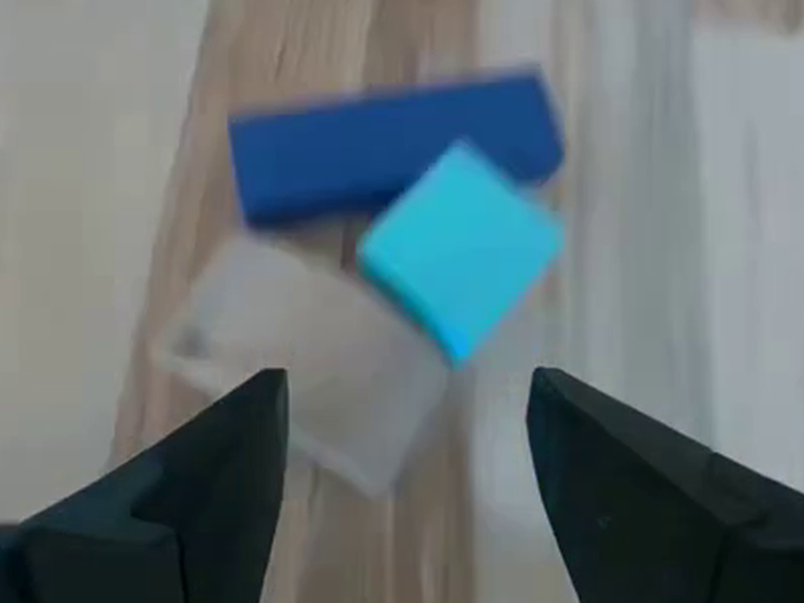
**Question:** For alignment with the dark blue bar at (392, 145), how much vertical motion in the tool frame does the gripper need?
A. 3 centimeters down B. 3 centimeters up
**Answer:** B

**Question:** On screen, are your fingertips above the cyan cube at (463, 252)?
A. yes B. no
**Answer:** B

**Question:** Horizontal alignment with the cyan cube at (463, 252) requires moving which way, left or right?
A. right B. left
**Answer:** A

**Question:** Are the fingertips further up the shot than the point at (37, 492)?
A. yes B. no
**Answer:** A

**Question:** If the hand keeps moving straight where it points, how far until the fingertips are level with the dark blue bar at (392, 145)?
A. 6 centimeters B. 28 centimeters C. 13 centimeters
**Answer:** A

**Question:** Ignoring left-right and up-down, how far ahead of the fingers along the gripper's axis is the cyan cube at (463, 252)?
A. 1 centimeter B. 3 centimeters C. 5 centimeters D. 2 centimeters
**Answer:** B

